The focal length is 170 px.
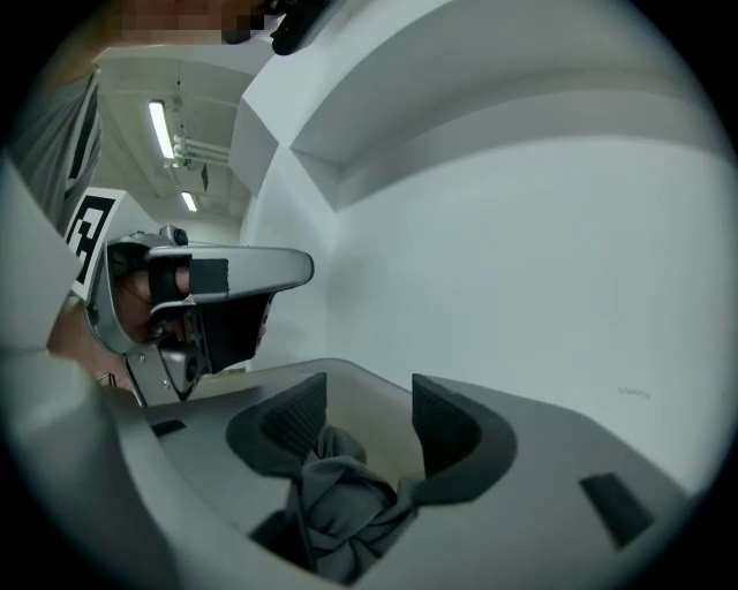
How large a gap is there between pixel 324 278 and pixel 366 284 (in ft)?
0.49

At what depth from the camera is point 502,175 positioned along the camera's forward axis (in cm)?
16.3

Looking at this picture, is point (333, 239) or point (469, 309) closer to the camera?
point (469, 309)

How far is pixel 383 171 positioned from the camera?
1.037 ft

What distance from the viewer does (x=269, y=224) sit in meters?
0.35

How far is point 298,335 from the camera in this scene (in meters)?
0.41

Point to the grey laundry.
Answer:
(341, 496)

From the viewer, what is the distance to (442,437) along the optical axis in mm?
61

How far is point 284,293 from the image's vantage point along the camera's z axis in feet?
1.25

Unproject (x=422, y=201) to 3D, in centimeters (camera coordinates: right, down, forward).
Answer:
(8.5, -14.7, 25.2)

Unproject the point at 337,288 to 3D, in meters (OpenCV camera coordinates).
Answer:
(-0.077, -0.011, 0.420)

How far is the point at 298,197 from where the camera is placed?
1.249 feet

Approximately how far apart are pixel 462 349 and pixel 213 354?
0.27 metres

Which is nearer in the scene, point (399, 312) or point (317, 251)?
point (399, 312)

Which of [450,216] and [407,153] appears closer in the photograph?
[450,216]

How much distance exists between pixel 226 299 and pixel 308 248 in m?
0.35

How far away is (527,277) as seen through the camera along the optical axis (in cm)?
15.2

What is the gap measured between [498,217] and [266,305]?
0.26 metres
